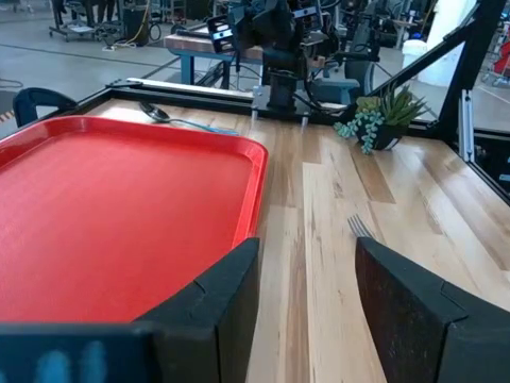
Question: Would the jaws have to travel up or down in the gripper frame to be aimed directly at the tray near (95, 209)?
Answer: Down

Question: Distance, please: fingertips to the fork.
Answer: About 33.0 centimeters

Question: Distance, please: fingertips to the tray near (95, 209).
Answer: About 36.2 centimeters

